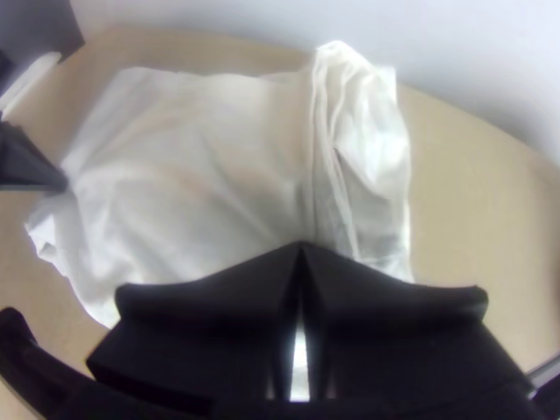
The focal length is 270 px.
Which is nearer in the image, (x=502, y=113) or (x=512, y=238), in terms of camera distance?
(x=512, y=238)

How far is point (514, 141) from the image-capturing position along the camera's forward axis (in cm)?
20.9

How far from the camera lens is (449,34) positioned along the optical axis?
0.250 meters

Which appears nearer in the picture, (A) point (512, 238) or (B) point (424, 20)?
(A) point (512, 238)

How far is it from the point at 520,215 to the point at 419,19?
0.288 meters

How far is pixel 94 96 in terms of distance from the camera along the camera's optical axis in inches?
11.53

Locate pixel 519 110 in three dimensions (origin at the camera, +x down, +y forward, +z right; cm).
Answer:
(-14.1, 26.2, 36.3)

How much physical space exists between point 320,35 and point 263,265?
0.427m

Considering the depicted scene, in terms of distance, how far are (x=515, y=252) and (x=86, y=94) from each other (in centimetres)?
55.3

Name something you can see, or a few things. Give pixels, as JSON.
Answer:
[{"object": "t-shirt", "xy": [193, 172]}]

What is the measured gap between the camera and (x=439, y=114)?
0.231 metres

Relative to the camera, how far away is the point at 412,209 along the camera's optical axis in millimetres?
182

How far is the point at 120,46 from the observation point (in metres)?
0.377

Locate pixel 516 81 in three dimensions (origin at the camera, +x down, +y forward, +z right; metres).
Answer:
(-0.173, 0.233, 0.335)

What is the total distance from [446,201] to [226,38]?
1.182 feet

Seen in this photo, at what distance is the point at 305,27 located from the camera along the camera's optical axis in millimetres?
370

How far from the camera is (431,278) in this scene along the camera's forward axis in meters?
0.157

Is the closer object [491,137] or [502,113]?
[491,137]
